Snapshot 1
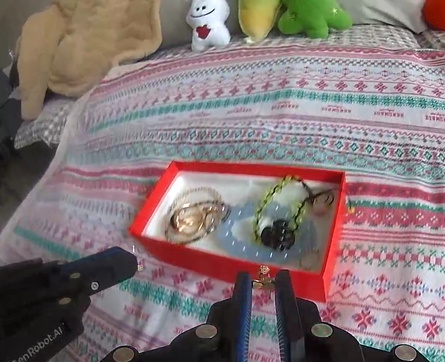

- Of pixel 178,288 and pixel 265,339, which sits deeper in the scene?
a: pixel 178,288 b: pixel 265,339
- a
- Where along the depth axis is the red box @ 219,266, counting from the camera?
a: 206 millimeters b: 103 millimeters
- a
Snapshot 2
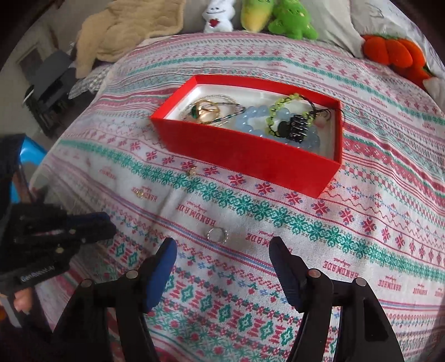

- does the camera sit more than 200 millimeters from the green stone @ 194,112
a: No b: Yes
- a
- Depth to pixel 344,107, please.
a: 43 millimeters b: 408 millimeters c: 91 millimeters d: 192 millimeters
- d
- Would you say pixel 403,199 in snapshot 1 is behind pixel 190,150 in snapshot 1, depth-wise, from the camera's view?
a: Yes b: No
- b
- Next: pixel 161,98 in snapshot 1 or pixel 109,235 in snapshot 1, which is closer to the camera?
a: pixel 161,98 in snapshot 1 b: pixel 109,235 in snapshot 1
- b
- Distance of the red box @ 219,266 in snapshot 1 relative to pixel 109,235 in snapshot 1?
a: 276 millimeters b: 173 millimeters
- b
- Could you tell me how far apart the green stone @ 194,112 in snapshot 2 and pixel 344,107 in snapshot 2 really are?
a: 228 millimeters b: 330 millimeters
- a
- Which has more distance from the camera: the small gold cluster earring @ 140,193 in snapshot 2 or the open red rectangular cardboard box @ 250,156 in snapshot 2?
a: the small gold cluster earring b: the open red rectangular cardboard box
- a
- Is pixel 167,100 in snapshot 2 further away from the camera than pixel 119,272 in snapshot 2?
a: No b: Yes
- b
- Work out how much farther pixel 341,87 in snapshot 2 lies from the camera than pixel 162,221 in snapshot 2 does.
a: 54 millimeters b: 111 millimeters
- a
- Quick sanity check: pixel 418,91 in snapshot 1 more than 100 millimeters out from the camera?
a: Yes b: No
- a
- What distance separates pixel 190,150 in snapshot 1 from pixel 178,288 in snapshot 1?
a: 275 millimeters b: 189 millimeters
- b
